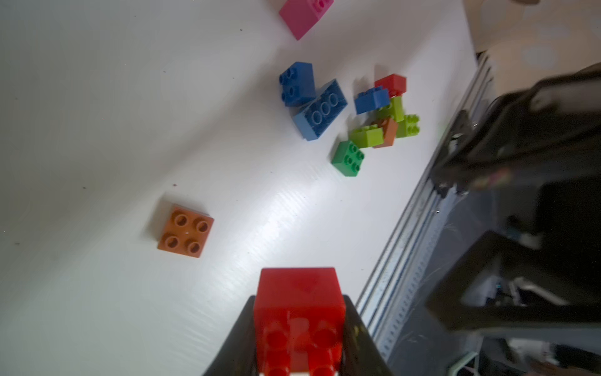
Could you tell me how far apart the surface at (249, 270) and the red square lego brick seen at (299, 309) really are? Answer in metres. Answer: 0.16 metres
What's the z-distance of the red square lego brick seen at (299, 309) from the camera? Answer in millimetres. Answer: 71 millimetres
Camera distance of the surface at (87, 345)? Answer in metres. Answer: 0.15 metres
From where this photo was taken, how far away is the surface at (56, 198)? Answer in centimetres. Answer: 14 centimetres
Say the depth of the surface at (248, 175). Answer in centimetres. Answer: 21 centimetres
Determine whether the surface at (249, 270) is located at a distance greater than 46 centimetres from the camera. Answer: No
